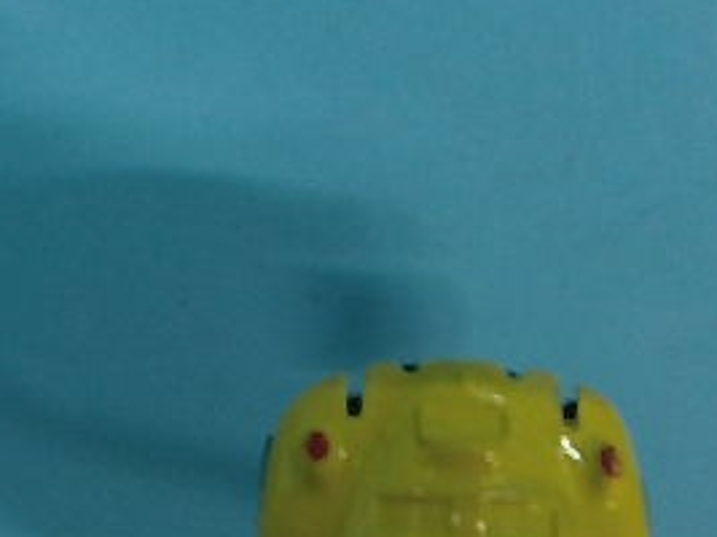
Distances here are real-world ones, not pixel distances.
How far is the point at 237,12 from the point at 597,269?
6.6cm

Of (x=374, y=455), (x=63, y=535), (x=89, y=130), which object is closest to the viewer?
(x=374, y=455)

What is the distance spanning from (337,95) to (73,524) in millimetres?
86

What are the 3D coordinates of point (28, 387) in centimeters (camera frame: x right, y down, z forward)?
(-5.2, 1.9, 19.6)

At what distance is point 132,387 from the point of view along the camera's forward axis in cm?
19.6

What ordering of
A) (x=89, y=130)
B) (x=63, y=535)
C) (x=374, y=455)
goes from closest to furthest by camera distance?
(x=374, y=455)
(x=89, y=130)
(x=63, y=535)

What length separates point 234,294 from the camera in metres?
0.19

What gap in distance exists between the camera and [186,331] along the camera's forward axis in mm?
192

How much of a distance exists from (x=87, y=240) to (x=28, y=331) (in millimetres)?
18

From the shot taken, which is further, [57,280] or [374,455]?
[57,280]

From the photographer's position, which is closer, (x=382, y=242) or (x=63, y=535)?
(x=382, y=242)

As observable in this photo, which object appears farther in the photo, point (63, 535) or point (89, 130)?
point (63, 535)

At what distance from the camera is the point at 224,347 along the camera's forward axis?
0.19 meters

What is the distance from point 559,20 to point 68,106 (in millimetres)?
71

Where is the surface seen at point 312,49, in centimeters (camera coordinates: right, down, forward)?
(-0.6, -3.1, 17.4)

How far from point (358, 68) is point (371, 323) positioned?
4.0 centimetres

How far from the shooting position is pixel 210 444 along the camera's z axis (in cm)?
20.0

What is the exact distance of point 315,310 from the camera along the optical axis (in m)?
0.19

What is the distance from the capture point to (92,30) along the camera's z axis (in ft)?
0.56

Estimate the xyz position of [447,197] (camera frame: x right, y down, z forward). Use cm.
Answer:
(1.3, -1.1, 18.3)

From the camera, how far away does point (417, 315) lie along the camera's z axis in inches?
7.50

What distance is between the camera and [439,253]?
0.19 meters
